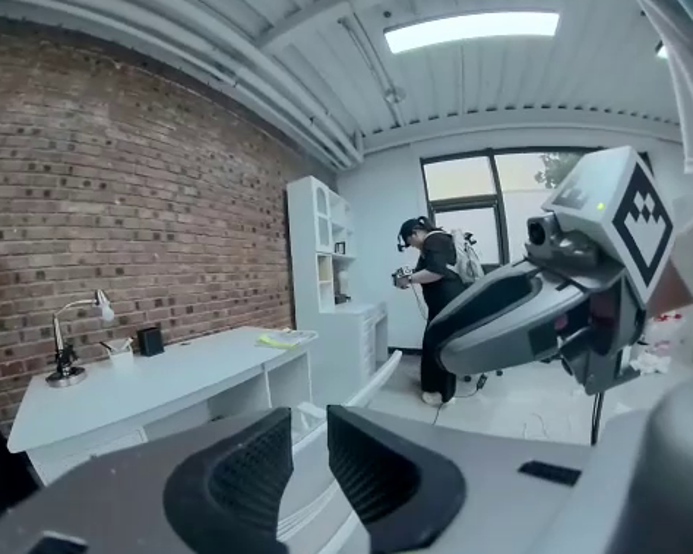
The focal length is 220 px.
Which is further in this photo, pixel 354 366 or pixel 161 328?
pixel 354 366

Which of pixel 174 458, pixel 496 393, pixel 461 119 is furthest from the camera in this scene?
pixel 461 119

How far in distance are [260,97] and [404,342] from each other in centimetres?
315.8

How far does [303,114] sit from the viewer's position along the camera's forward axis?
1805 millimetres

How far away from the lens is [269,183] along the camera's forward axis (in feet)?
5.911

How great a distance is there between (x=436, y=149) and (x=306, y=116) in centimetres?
182.3

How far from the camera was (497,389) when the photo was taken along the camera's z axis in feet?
5.649

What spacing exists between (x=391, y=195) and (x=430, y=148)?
0.855 m

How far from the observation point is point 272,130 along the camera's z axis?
1877mm

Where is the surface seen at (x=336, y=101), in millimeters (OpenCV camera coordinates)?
(-31, -1967, 2137)

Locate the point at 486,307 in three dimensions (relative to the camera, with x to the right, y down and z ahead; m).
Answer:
(0.117, 0.024, 0.174)

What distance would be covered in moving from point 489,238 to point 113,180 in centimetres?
362.0

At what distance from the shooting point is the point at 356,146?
2843 millimetres

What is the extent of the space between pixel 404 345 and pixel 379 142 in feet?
9.099

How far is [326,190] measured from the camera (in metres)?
2.085

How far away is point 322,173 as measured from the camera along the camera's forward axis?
2780 mm

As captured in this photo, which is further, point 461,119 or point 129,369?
point 461,119

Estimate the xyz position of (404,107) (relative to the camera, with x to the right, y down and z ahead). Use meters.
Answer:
(0.760, -2.025, 2.330)

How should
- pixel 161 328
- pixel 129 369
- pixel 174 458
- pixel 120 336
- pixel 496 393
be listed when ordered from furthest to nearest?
pixel 496 393 > pixel 161 328 > pixel 120 336 > pixel 129 369 > pixel 174 458

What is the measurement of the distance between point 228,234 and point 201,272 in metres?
0.354

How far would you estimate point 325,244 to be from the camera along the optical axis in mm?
2013

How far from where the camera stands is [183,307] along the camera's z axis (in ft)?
3.340

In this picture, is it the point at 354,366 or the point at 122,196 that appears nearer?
the point at 122,196
